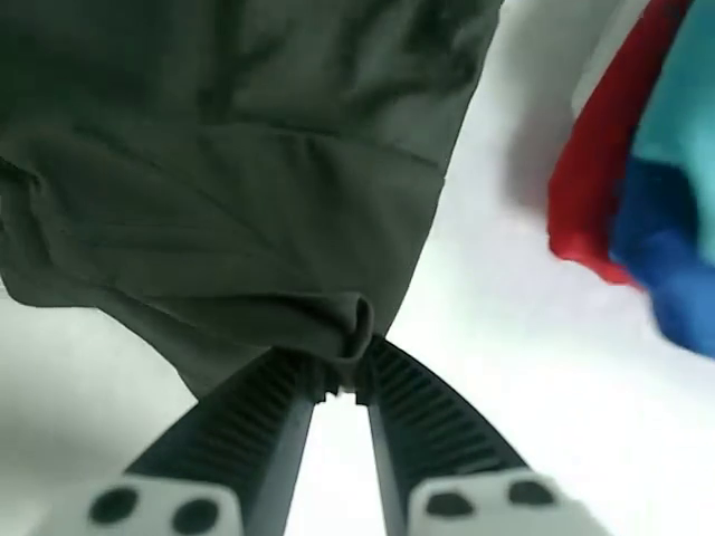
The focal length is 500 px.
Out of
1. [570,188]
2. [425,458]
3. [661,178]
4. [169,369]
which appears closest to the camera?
[425,458]

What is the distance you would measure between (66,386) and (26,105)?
9.9 centimetres

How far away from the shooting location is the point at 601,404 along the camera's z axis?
0.202 metres

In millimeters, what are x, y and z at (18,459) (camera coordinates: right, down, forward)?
(-133, 72, 190)

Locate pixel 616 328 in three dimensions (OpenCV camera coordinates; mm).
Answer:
(96, 23, 197)

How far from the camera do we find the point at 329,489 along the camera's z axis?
201mm

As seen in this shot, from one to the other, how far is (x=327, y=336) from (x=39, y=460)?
0.458ft

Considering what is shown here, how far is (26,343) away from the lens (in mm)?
182

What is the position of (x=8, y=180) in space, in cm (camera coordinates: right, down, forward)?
(-11.5, -2.8, 16.1)

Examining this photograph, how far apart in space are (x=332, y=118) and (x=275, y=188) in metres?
0.029

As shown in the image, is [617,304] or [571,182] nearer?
[571,182]

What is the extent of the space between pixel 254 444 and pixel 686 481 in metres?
0.204

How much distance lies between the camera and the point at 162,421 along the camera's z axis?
7.51 inches

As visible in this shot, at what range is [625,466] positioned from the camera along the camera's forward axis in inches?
8.19

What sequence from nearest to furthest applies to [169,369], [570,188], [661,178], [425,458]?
[425,458] < [661,178] < [570,188] < [169,369]

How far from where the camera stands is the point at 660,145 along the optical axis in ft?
0.385

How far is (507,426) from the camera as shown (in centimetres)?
20.1

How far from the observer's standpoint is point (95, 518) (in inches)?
2.67

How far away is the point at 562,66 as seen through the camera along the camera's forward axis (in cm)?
17.7

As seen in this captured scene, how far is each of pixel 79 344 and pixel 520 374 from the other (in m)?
0.165

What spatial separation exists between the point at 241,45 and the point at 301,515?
0.175m

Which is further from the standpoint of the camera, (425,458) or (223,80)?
(223,80)

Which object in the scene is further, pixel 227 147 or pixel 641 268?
pixel 227 147
